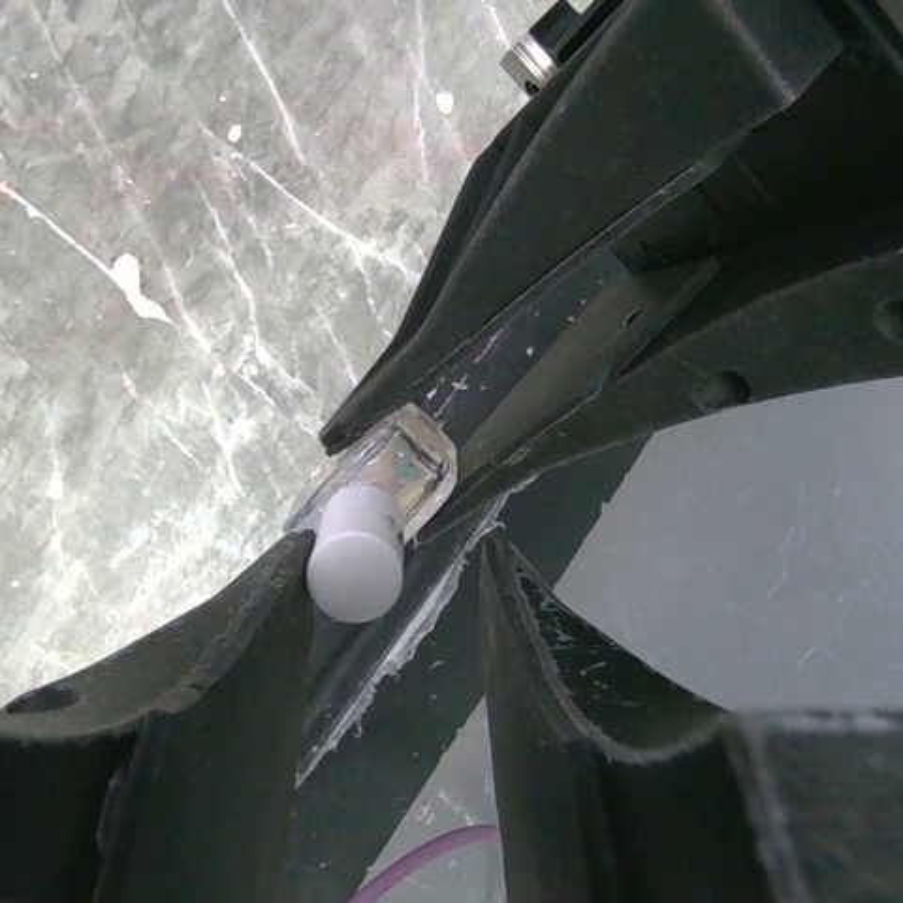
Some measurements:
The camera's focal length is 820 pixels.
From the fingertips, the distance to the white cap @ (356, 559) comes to 0.02m.
